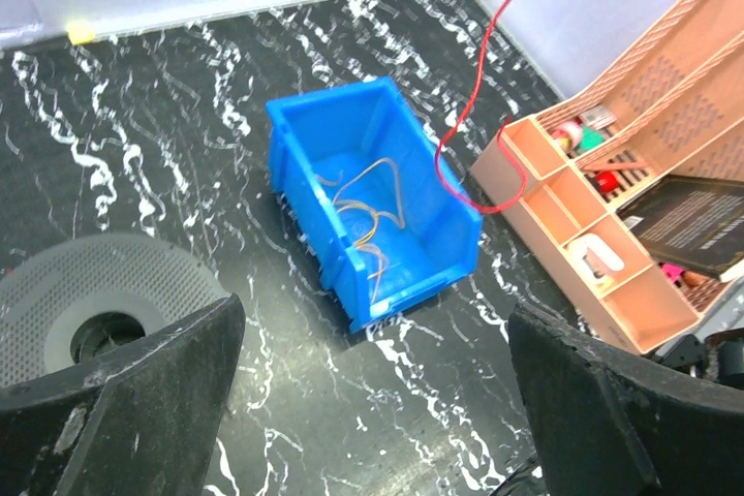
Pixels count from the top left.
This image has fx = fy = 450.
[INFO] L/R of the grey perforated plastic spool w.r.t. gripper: Left.
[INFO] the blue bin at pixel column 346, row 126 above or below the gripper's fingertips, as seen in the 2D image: Above.
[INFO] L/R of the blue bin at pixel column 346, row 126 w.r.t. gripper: Left.
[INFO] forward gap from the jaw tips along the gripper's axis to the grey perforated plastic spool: 0.150 m.
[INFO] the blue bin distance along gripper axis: 0.380 m.
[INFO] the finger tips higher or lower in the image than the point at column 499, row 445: Higher.
